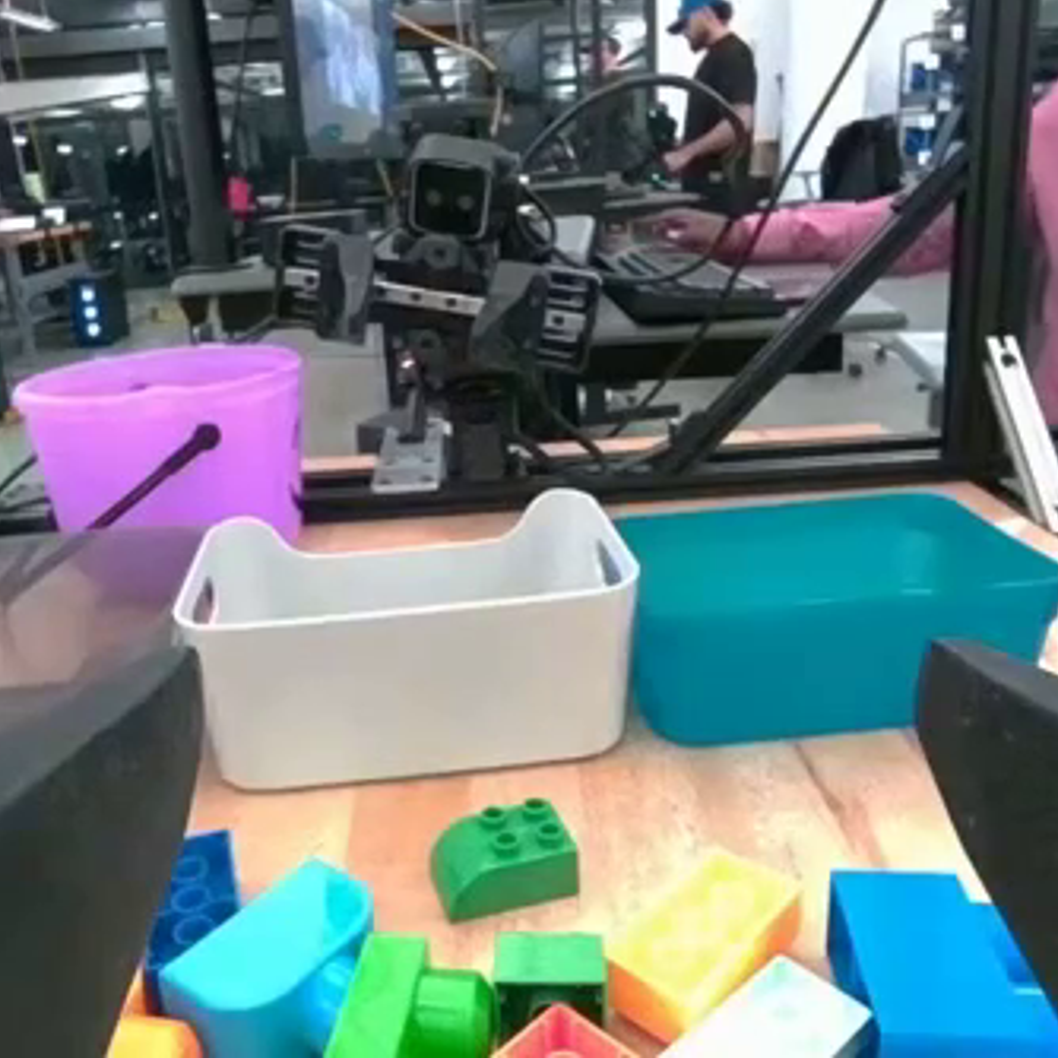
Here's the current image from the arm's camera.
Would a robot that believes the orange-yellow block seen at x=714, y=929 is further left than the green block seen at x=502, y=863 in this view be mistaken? yes
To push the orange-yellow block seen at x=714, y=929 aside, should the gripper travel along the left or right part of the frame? right
